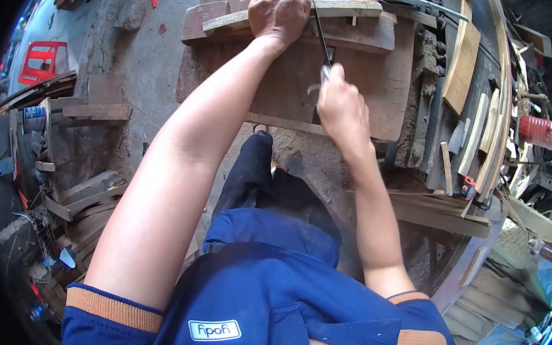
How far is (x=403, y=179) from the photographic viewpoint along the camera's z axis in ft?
4.009

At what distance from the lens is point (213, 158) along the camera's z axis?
18.6 centimetres

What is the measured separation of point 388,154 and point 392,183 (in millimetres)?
891

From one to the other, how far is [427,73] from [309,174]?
0.920 m

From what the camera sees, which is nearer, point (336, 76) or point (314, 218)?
point (336, 76)

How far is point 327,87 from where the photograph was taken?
25.9 centimetres

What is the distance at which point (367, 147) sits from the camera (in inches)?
9.73

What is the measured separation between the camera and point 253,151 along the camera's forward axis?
701mm

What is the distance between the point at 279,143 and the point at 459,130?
958 mm

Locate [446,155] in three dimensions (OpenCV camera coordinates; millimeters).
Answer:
(453, -41, 396)

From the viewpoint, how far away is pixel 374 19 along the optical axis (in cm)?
25.9

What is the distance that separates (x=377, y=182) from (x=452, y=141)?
0.383m

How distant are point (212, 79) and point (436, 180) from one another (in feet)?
1.938

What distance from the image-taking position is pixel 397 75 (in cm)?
32.1

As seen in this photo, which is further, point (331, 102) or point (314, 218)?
point (314, 218)

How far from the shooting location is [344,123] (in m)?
0.248

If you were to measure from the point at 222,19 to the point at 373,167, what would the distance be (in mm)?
335

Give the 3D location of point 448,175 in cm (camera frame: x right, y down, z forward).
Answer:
(46.6, 1.2, 40.0)

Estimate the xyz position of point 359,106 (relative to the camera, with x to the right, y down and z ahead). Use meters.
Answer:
(0.115, -0.091, 0.251)

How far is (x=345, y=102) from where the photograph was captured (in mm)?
244
